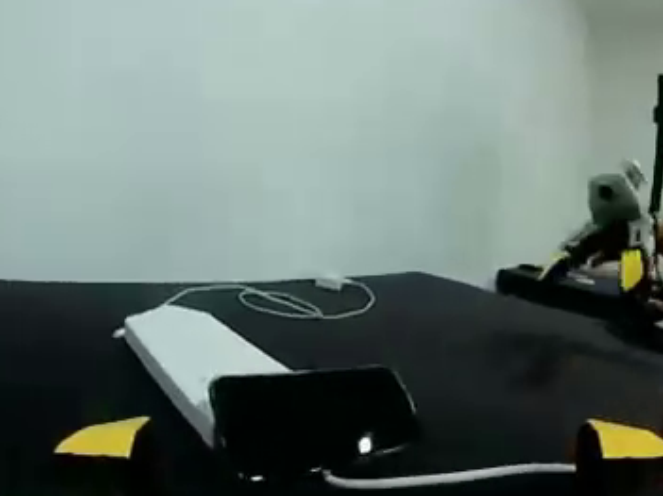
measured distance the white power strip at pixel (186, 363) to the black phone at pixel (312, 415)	11.5 cm
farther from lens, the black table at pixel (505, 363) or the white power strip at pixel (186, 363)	The black table
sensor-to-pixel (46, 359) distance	28.7 cm
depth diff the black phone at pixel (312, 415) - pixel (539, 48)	-119.9 cm
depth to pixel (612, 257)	44.8 cm
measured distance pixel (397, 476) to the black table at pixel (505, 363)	29.6 cm
